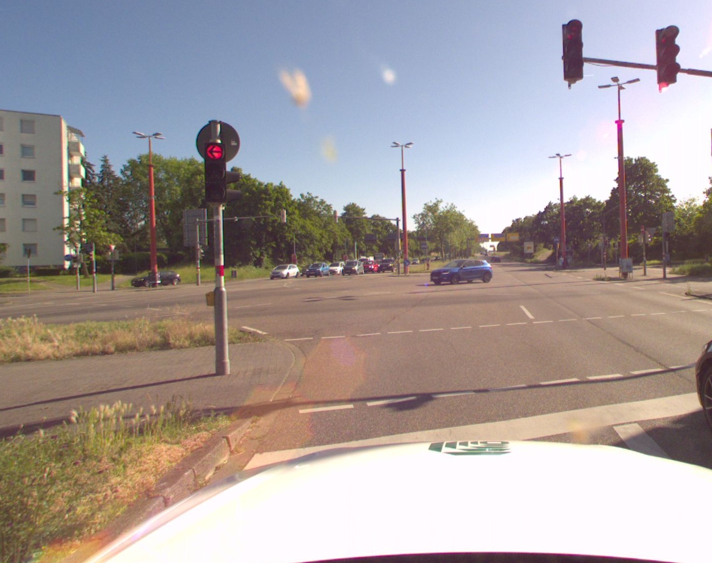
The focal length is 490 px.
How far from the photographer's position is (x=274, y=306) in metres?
17.7

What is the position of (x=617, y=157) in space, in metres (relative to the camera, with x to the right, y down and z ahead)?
(16.87, -7.83, 28.54)

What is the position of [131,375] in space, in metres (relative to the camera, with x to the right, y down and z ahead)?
(-3.00, 1.29, 7.89)

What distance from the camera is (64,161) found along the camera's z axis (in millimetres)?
67926

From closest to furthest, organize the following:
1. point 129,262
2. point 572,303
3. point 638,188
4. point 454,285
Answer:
point 572,303, point 454,285, point 638,188, point 129,262

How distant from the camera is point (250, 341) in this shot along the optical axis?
34.3 ft

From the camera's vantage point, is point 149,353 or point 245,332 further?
point 245,332

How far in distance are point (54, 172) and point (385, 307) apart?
6162 cm

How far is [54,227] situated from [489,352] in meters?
68.0

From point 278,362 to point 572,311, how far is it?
27.3 ft

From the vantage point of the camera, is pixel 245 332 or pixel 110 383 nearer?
pixel 110 383

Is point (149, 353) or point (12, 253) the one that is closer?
point (149, 353)

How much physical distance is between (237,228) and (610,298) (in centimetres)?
5667

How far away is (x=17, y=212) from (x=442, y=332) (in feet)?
219

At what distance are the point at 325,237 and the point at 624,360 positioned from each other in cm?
7686

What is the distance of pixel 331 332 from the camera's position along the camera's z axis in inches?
435

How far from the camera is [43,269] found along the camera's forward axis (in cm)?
6047

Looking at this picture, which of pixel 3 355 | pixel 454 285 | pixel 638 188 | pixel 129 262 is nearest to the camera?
pixel 3 355

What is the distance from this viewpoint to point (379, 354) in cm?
815

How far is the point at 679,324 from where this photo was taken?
9.64 meters

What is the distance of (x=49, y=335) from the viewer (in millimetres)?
11606

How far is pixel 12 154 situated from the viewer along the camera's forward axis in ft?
210

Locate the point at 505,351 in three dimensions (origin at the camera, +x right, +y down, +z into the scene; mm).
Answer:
(2496, 1152, 7802)
